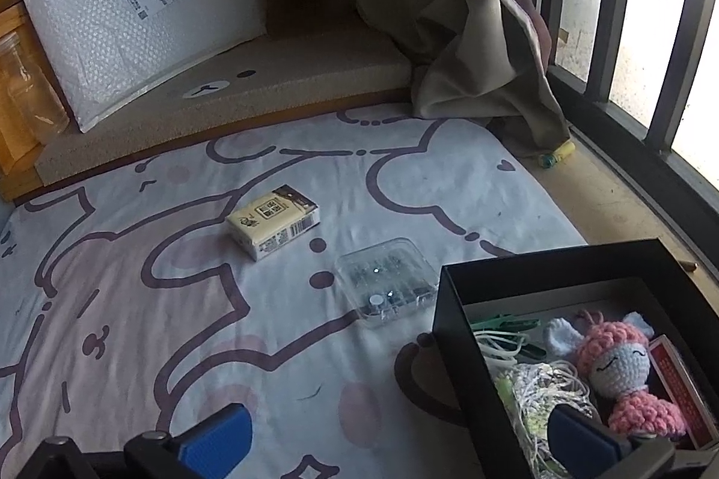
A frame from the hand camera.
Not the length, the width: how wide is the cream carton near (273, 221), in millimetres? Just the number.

78

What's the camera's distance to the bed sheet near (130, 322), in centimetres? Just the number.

34.8

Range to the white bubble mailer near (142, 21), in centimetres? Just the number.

49.1

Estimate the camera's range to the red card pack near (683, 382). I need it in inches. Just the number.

10.3

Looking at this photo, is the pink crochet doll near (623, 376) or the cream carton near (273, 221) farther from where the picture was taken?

cream carton

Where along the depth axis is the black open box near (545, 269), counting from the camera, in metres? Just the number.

0.319

